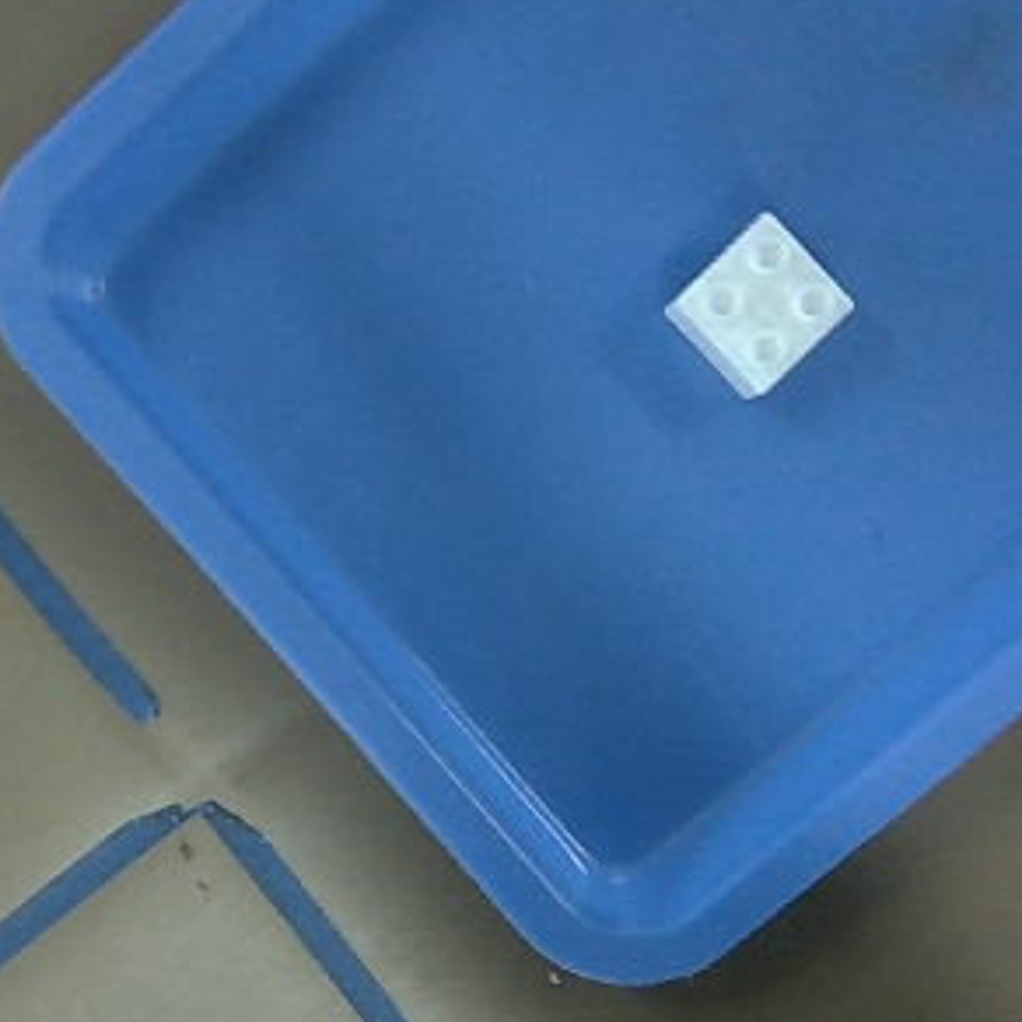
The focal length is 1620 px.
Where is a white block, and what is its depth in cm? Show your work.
Position in the image: (761, 306)
Edges: (710, 358), (811, 257)
Apparent size = sqrt((811 - 710)**2 + (358 - 257)**2) = 143 px
Actual size ~ 3.5 cm
Distance = focal length * actual size / apparent size = 1620 * 3.5 / 143 = 39.7 cm
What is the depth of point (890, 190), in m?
0.421
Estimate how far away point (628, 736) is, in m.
0.440
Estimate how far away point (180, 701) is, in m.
0.445
